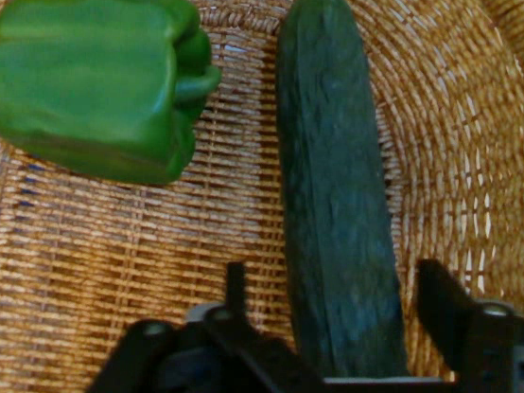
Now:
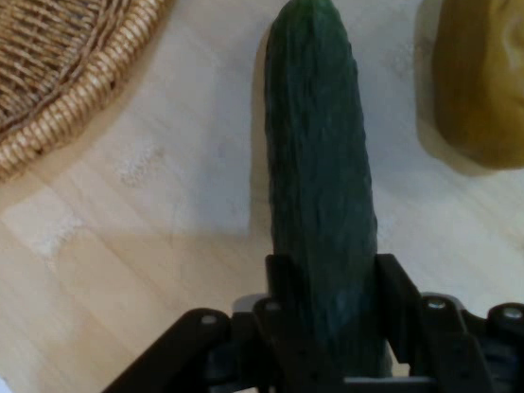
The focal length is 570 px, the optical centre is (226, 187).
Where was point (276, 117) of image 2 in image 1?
moved
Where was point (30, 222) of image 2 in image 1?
out of view
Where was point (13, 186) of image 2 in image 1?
out of view
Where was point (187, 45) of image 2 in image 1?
out of view
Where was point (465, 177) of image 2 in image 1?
out of view
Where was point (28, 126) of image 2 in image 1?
out of view
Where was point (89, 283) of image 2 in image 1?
out of view
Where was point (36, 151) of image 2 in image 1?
out of view
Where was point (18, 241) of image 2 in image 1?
out of view
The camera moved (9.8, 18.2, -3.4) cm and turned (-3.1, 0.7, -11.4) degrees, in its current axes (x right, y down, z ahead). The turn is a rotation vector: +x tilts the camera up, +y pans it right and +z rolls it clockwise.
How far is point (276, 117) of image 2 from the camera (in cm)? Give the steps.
Match in image 1: it moved, so can't triangulate
Depth: about 19.0 cm
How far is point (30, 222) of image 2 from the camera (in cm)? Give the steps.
Match in image 1: out of view, so can't triangulate
Depth: about 24.8 cm
